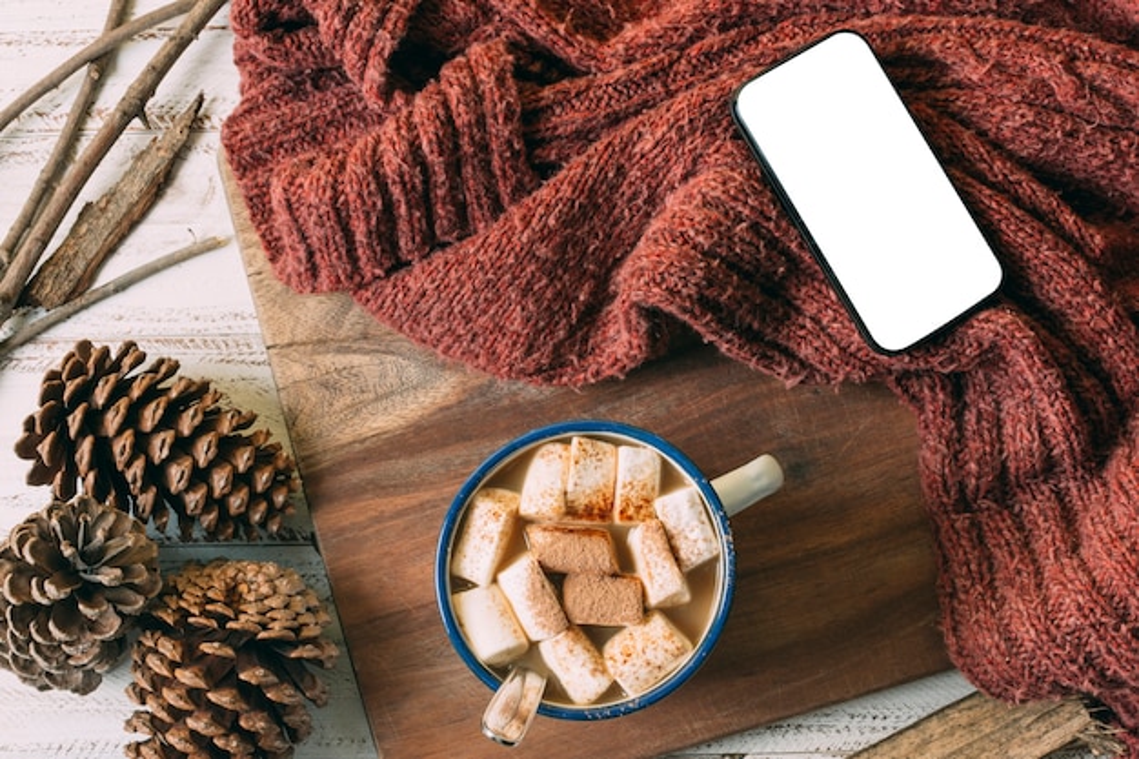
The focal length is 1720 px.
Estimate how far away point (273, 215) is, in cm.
67.8
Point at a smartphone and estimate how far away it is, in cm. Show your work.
Pixel: (866, 192)
Edge pixels: (786, 60), (947, 326)
Apparent size = √((947 − 786)² + (326 − 60)²) = 311 px
Real size ≈ 11.9 cm
Distance from the camera = focal length × real size / apparent size = 1720 × 11.9 / 311 = 65.8 cm
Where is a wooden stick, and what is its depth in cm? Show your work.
Pixel: (110, 219)
Edge pixels: (37, 304), (202, 97)
Apparent size = √((202 − 37)² + (304 − 97)²) = 265 px
Real size ≈ 11.2 cm
Distance from the camera = focal length × real size / apparent size = 1720 × 11.2 / 265 = 72.7 cm
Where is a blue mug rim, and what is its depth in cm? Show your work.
Pixel: (588, 430)
Edge pixels: (450, 506), (726, 619)
Apparent size = √((726 − 450)² + (619 − 506)²) = 298 px
Real size ≈ 11.1 cm
Distance from the camera = focal length × real size / apparent size = 1720 × 11.1 / 298 = 64.1 cm
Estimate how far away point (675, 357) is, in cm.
68.6
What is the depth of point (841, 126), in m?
0.660
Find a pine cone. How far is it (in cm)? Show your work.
Pixel: (155, 446)
Edge pixels: (42, 399), (290, 505)
Apparent size = √((290 − 42)² + (505 − 399)²) = 270 px
Real size ≈ 10.4 cm
Distance from the camera = focal length × real size / apparent size = 1720 × 10.4 / 270 = 66.3 cm
